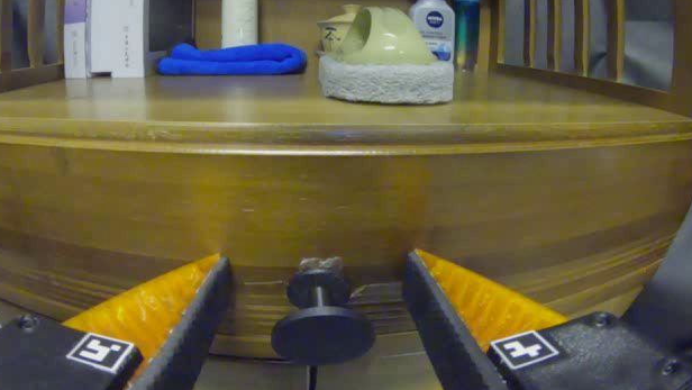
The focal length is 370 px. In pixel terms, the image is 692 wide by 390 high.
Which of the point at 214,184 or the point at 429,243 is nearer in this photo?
the point at 214,184

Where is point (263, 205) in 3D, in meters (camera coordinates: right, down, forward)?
(-0.032, 0.005, 0.141)

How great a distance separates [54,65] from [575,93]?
0.49 meters

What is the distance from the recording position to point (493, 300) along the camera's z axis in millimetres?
116

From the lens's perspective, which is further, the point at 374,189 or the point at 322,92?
the point at 322,92

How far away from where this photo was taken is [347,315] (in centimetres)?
12.0

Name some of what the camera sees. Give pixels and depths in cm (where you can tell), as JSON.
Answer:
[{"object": "folded blue cloth", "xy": [231, 60], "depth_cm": 30.6}, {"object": "countertop", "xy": [218, 110]}]

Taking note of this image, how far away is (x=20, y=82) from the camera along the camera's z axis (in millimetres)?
214

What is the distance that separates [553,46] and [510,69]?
0.309ft

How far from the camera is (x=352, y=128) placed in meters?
0.14

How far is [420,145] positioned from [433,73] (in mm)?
62

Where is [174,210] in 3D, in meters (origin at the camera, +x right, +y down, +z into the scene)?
(-0.069, 0.010, 0.139)

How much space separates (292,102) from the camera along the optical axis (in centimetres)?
17.9

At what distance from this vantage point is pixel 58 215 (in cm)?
13.5

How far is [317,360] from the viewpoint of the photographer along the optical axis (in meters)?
0.13

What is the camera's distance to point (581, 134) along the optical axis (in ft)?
0.50

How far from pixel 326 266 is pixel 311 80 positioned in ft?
0.61

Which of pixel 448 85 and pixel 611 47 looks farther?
pixel 611 47
